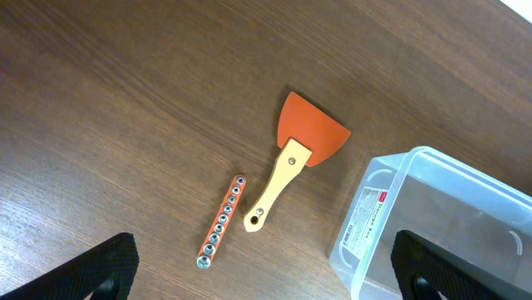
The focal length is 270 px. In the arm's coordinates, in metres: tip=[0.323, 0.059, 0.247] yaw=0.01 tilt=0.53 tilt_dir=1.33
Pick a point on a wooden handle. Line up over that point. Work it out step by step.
Wooden handle: at (294, 155)
Spot straight below the gripper: (237, 188)
Offset right in the picture ≈ 0.072 m
Offset up in the picture ≈ 0.042 m
Picture right, in the arm's axes = (cos(yaw), sin(yaw)) = (cos(0.01), sin(0.01)) = (1.000, 0.010)
Picture up, in the arm's axes = (-sin(yaw), cos(yaw)) = (-0.010, 1.000)
Move = offset right * picture right + offset up * picture up = 0.072 * (1.000, 0.010) + 0.042 * (-0.010, 1.000) = (0.072, 0.043) m
Target = tip + move = (0.323, 0.059) + (0.072, 0.043) = (0.395, 0.102) m
Distance to move = sqrt(0.072^2 + 0.043^2) = 0.084 m
Already lined up (within 0.02 m)? 0.084 >= 0.02, so no
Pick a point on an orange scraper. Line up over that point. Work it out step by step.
Orange scraper: at (312, 136)
Spot straight below the gripper: (237, 188)
Offset right in the picture ≈ 0.098 m
Offset up in the picture ≈ 0.068 m
Picture right, in the arm's axes = (cos(yaw), sin(yaw)) = (cos(0.01), sin(0.01)) = (1.000, 0.010)
Picture up, in the arm's axes = (-sin(yaw), cos(yaw)) = (-0.010, 1.000)
Move = offset right * picture right + offset up * picture up = 0.098 * (1.000, 0.010) + 0.068 * (-0.010, 1.000) = (0.097, 0.069) m
Target = tip + move = (0.323, 0.059) + (0.097, 0.069) = (0.420, 0.128) m
Distance to move = sqrt(0.097^2 + 0.069^2) = 0.119 m
Already lined up (within 0.02 m)? 0.119 >= 0.02, so no
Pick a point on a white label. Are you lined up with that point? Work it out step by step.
White label: at (359, 234)
Spot straight below the gripper: (237, 188)
Offset right in the picture ≈ 0.138 m
Offset up in the picture ≈ -0.049 m
Picture right, in the arm's axes = (cos(yaw), sin(yaw)) = (cos(0.01), sin(0.01)) = (1.000, 0.010)
Picture up, in the arm's axes = (-sin(yaw), cos(yaw)) = (-0.010, 1.000)
Move = offset right * picture right + offset up * picture up = 0.138 * (1.000, 0.010) + (-0.049) * (-0.010, 1.000) = (0.138, -0.048) m
Target = tip + move = (0.323, 0.059) + (0.138, -0.048) = (0.461, 0.011) m
Distance to move = sqrt(0.138^2 + (-0.048)^2) = 0.146 m
Lined up (within 0.02 m)? 0.146 >= 0.02, so no
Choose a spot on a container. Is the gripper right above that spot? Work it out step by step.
Container: at (424, 194)
Spot straight below the gripper: (237, 188)
Offset right in the picture ≈ 0.271 m
Offset up in the picture ≈ -0.012 m
Picture right, in the arm's axes = (cos(yaw), sin(yaw)) = (cos(0.01), sin(0.01)) = (1.000, 0.010)
Picture up, in the arm's axes = (-sin(yaw), cos(yaw)) = (-0.010, 1.000)
Move = offset right * picture right + offset up * picture up = 0.271 * (1.000, 0.010) + (-0.012) * (-0.010, 1.000) = (0.271, -0.009) m
Target = tip + move = (0.323, 0.059) + (0.271, -0.009) = (0.594, 0.050) m
Distance to move = sqrt(0.271^2 + (-0.009)^2) = 0.271 m
Lined up (within 0.02 m)? 0.271 >= 0.02, so no
